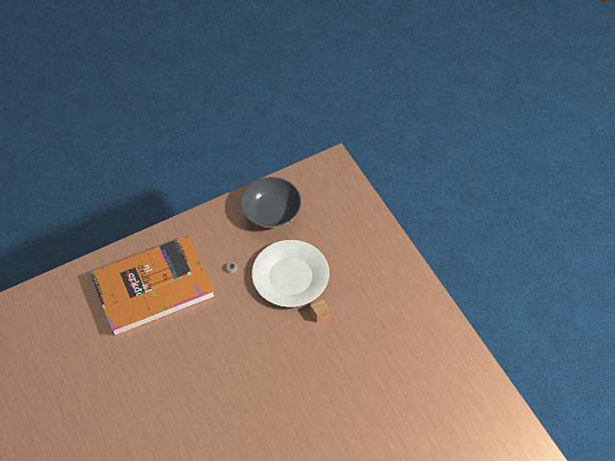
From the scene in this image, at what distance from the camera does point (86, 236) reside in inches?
108.12

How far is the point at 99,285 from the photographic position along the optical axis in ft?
6.32

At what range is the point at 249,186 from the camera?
6.698 feet

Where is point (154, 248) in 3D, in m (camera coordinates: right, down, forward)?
(-0.313, 0.036, 1.973)

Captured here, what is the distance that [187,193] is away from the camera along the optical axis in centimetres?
282.7

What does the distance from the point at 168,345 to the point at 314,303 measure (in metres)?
0.30

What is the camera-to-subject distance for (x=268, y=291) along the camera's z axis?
1.93 meters

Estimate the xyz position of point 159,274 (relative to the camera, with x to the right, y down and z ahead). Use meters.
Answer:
(-0.298, 0.088, 1.940)

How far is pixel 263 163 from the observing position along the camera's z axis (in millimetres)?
2885

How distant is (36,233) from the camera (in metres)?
2.75

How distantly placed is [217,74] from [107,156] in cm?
45.3

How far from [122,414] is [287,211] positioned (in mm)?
545

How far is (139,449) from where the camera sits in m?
1.77

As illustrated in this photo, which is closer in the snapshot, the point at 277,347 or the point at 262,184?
the point at 277,347

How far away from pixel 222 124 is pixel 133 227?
445 millimetres

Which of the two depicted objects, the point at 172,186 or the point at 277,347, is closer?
the point at 277,347

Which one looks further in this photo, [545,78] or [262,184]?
[545,78]
